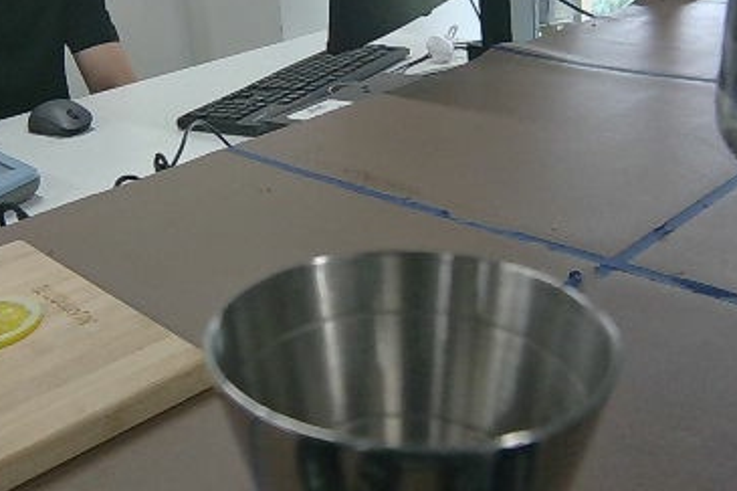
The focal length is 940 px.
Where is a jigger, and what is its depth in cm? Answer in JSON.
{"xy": [412, 397], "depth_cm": 14.1}
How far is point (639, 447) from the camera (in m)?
0.408
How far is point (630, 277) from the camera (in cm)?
55.5
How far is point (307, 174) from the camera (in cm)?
77.9
